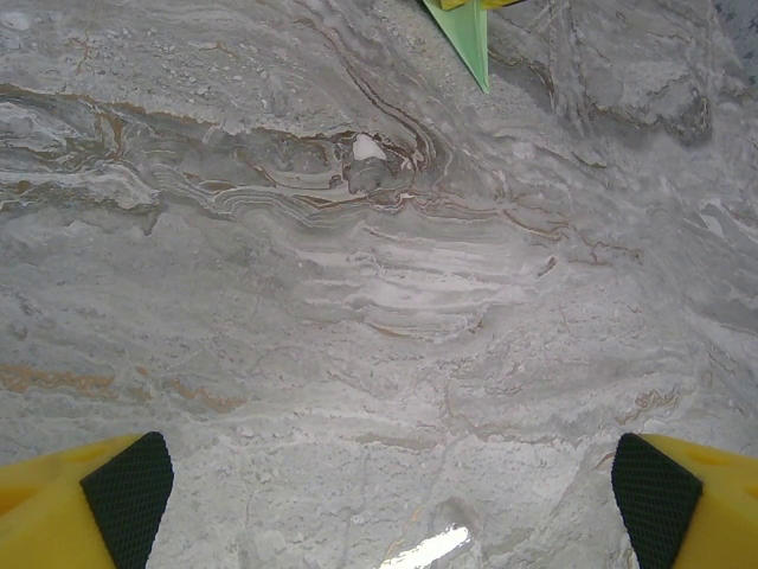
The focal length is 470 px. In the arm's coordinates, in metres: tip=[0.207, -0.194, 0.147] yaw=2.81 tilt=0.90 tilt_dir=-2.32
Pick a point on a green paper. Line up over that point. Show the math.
Green paper: pixel (464, 23)
Spot straight below the gripper: (255, 458)
Offset right in the picture: about 0.118 m
Offset up in the picture: about 0.297 m
Picture right, in the arm's axes = (cos(yaw), sin(yaw)) = (cos(2.81), sin(2.81)) = (-0.946, 0.326)
Picture up, in the arm's axes = (-sin(yaw), cos(yaw)) = (-0.326, -0.946)
Move = offset right * picture right + offset up * picture up = 0.118 * (-0.946, 0.326) + 0.297 * (-0.326, -0.946) = (-0.208, -0.242) m
Goal = tip + move = (0.207, -0.194) + (-0.208, -0.242) = (-0.001, -0.436) m
Length of the move = sqrt((-0.208)^2 + (-0.242)^2) = 0.319 m
Already lined up (within 0.02 m)? 0.319 >= 0.02, so no
